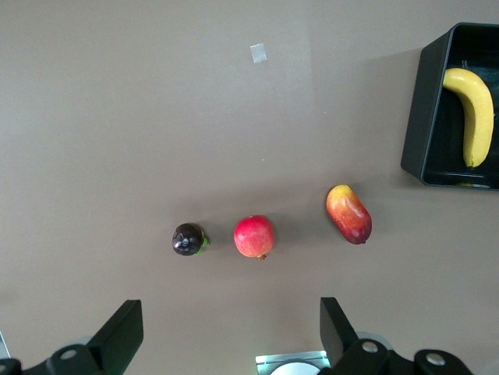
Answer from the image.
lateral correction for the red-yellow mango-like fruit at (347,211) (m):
right by 0.184
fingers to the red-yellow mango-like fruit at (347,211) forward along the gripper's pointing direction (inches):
15.3
